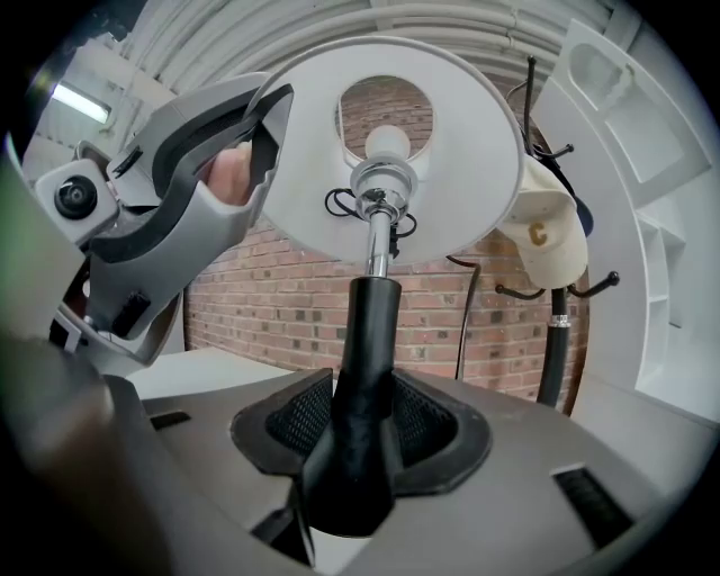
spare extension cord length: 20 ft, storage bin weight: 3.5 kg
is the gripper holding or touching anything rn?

Yes, it has the black part of the lamp's stem between its jaws.

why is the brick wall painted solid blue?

It isn't blue, it's reddish brown.

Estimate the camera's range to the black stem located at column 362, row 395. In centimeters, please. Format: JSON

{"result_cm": 9}

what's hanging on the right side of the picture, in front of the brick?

It's a cream baseball cap with a letter C on it.

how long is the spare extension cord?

The spare extension cord is 20 ft long.

